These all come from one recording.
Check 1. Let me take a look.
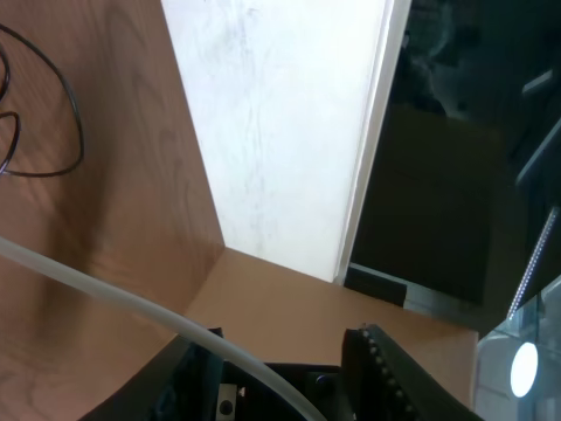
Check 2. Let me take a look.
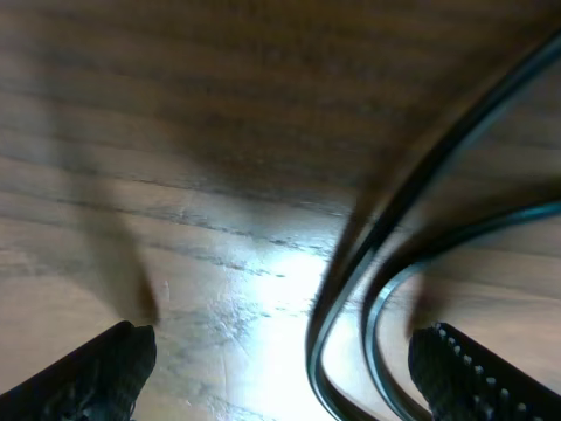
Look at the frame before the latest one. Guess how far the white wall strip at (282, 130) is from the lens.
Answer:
That's 725 mm.
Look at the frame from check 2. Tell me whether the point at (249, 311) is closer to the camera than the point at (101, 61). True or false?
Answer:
False
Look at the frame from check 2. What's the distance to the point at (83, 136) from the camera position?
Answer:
About 74 mm from the camera.
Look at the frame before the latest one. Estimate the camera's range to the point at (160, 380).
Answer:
It's about 66 mm away.
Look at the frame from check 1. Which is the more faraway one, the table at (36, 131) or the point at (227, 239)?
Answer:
The more distant is the point at (227, 239).
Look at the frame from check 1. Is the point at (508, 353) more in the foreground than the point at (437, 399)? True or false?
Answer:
False
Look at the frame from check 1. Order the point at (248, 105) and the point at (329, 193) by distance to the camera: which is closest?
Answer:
Pretty sure it's the point at (248, 105).
